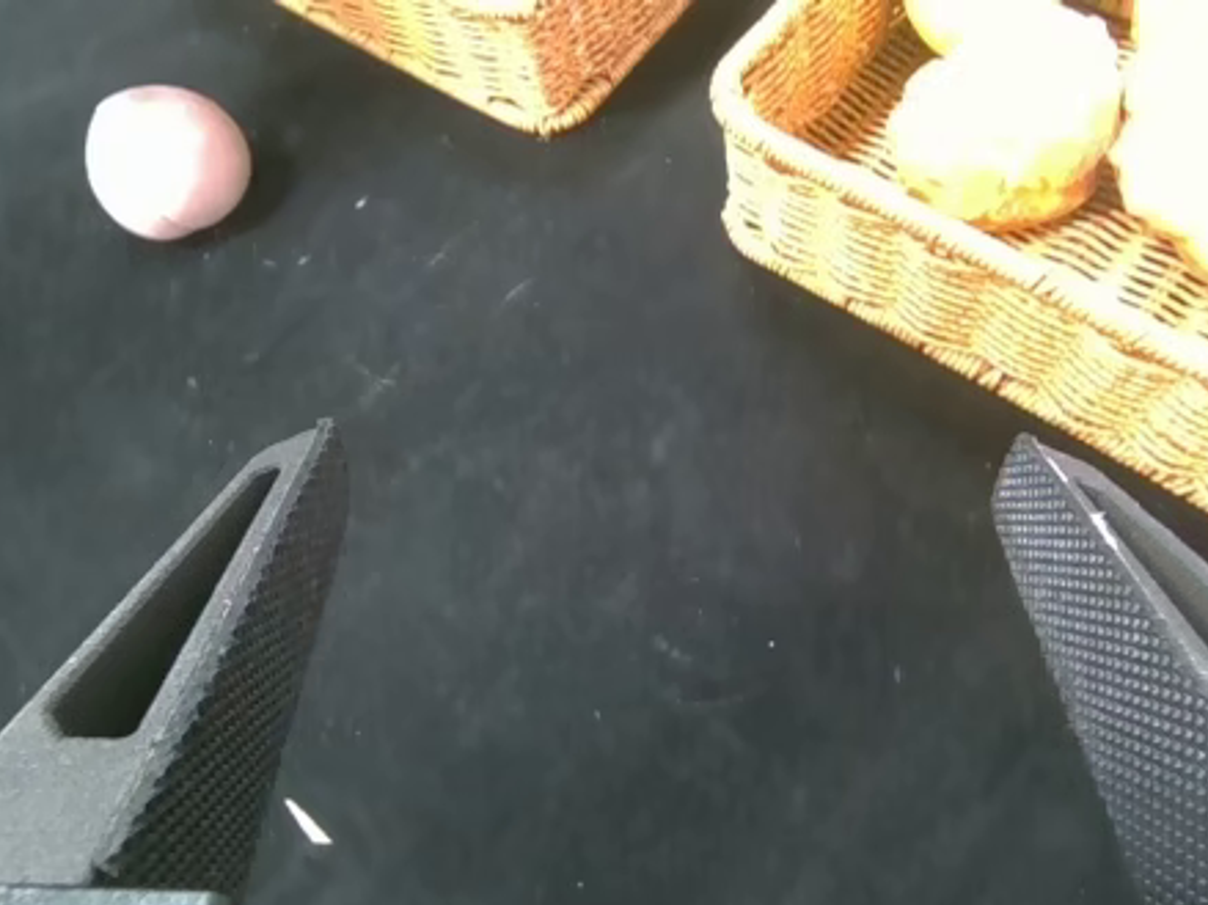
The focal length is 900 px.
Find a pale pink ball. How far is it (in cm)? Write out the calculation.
Location: (166, 149)
Edges: (86, 163), (249, 163)
Size in the image = 249 - 86 = 163 px
Physical size ≈ 6.9 cm
Distance = focal length × physical size / size in the image = 900 × 6.9 / 163 = 38.1 cm
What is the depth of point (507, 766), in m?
0.294
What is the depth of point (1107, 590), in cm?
9.3
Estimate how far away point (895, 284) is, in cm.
30.6
